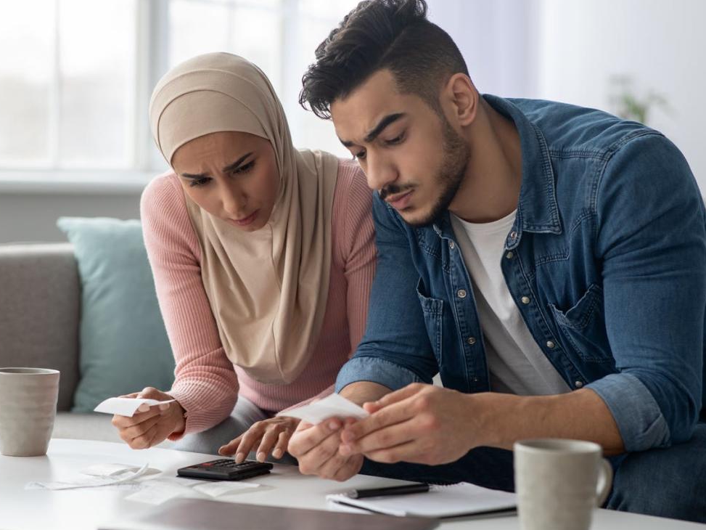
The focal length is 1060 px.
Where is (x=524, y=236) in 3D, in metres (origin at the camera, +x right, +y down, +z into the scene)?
(0.26, -0.04, 1.62)

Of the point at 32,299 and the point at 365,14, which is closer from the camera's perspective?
the point at 365,14

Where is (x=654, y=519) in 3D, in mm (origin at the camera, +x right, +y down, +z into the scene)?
(326, 275, 1144)

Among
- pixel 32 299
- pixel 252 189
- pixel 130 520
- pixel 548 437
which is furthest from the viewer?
pixel 32 299

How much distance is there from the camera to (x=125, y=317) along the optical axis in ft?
8.72

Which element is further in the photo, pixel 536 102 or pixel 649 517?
pixel 536 102

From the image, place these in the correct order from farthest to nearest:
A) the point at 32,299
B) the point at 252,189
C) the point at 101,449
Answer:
the point at 32,299
the point at 252,189
the point at 101,449

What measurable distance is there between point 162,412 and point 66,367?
1.14 meters

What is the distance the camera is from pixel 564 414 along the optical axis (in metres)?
1.32

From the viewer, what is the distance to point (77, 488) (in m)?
1.27

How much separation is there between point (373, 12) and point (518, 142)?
0.31 metres

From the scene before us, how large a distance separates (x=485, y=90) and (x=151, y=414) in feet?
10.4

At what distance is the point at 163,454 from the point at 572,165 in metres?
0.74

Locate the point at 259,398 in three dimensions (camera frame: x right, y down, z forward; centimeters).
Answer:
(-18, 26, 207)

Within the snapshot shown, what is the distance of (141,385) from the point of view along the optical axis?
266 cm

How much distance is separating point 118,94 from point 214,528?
2.99 m

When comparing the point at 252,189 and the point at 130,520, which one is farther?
the point at 252,189

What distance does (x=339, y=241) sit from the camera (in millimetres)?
1957

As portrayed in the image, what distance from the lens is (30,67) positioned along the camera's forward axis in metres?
3.50

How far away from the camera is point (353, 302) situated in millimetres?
1943

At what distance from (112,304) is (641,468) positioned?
5.27ft

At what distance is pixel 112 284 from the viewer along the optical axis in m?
2.67

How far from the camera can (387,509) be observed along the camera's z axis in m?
1.17
